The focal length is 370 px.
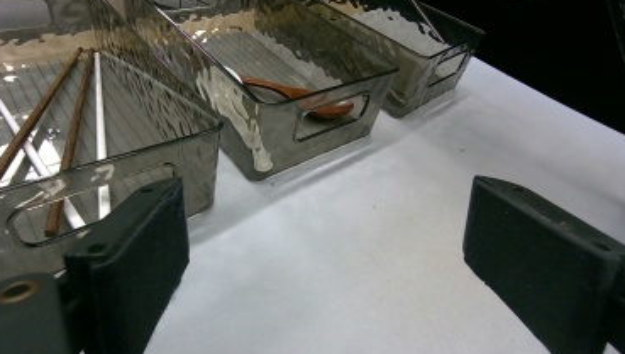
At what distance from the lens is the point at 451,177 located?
14.32 inches

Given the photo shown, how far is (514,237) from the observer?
84 mm

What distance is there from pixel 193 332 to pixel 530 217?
189 mm

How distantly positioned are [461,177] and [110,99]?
1.126ft

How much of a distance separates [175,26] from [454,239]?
0.293 meters

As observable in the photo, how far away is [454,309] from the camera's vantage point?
258 millimetres

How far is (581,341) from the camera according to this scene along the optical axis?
0.233 ft

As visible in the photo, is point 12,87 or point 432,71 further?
point 432,71

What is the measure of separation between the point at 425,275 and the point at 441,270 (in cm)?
1.5

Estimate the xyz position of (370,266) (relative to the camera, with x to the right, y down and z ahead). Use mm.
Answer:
(41, 65, 268)

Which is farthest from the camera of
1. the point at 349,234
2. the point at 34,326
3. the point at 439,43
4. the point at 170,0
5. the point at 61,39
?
the point at 439,43

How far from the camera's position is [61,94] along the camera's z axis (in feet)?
1.056

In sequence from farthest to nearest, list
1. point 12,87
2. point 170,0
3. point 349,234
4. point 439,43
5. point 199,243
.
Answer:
point 439,43 → point 170,0 → point 12,87 → point 349,234 → point 199,243

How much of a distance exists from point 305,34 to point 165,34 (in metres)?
0.153

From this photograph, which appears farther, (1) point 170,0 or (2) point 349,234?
(1) point 170,0

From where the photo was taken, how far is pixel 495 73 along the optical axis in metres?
0.575

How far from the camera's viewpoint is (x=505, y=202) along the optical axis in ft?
0.280

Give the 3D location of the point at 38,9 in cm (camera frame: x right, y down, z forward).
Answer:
(-25.7, -15.7, 32.9)

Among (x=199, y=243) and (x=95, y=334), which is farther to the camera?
(x=199, y=243)

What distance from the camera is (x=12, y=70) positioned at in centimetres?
33.2

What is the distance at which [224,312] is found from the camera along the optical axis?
219mm

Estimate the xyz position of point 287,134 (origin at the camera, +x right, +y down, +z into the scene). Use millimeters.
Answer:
(-20, -32, 281)

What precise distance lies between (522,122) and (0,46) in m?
0.583
